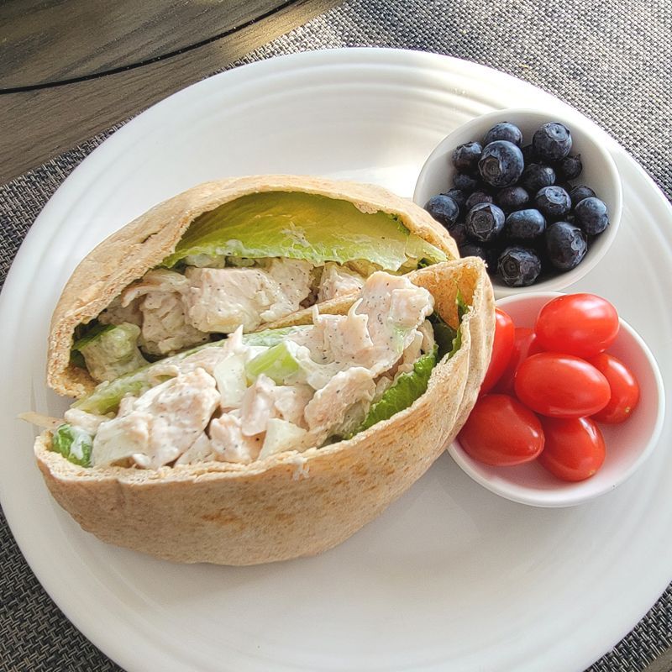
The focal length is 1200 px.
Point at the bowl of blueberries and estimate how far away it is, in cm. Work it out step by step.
Position in the image: (524, 196)
Edge pixels: (430, 154), (613, 237)
Apparent size = √((613 - 430)² + (237 - 154)²) = 201 px
Actual size ≈ 7.9 cm
Distance from the camera = focal length · actual size / apparent size = 1200 · 7.9 / 201 = 47.2 cm
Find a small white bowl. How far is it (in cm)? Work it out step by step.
Position in the image: (615, 437)
Edge pixels: (521, 502), (645, 344)
Apparent size = √((645 - 521)² + (502 - 344)²) = 201 px
Actual size ≈ 7.4 cm
Distance from the camera = focal length · actual size / apparent size = 1200 · 7.4 / 201 = 44.2 cm
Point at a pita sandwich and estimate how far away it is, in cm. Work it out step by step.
Position in the image: (286, 405)
Edge pixels: (44, 475), (491, 311)
Apparent size = √((491 - 44)² + (475 - 311)²) = 476 px
Actual size ≈ 15.9 cm
Distance from the camera = focal length · actual size / apparent size = 1200 · 15.9 / 476 = 40.1 cm
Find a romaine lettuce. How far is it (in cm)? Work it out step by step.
Position in the image: (301, 232)
Edge pixels: (191, 227), (443, 252)
Apparent size = √((443 - 191)² + (252 - 227)²) = 253 px
Actual size ≈ 9.0 cm
Distance from the camera = focal length · actual size / apparent size = 1200 · 9.0 / 253 = 42.7 cm
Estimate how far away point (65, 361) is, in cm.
41.6
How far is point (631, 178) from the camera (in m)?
0.499
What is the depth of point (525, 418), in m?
0.438
